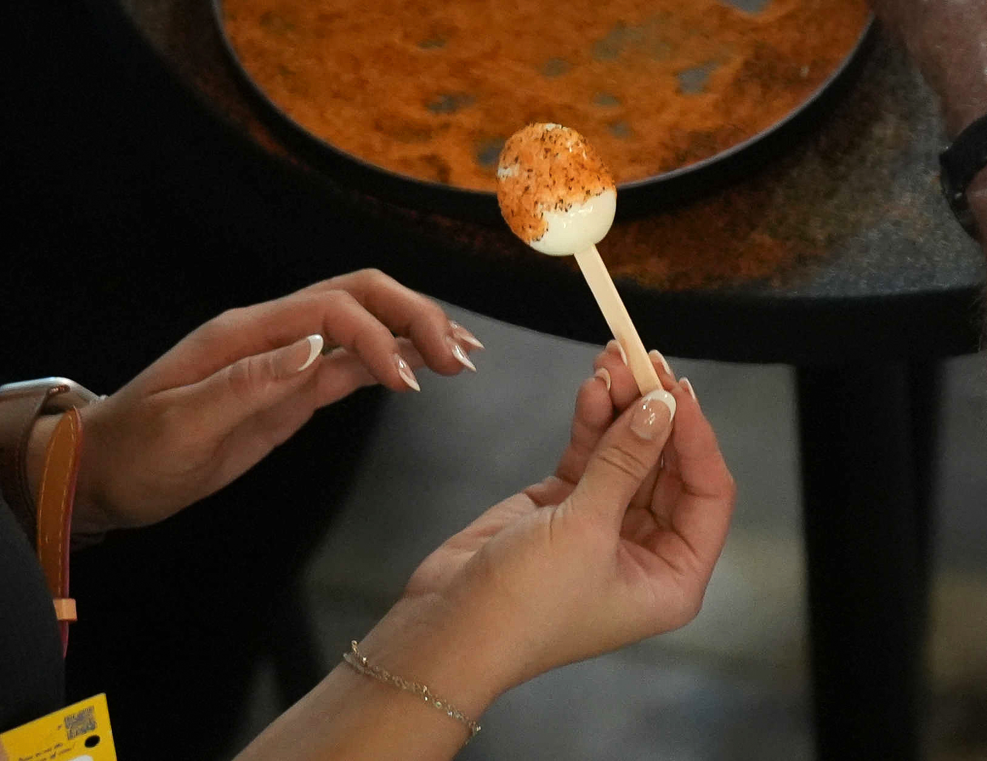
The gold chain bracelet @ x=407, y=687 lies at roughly 55.9 cm from the camera.
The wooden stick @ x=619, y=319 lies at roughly 53.9 cm from the camera.
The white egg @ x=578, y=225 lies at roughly 53.1 cm from the camera.
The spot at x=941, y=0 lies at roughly 59.9 cm from the camera.
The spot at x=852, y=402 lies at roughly 71.2 cm from the camera.
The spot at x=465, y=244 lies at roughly 59.1 cm from the camera.
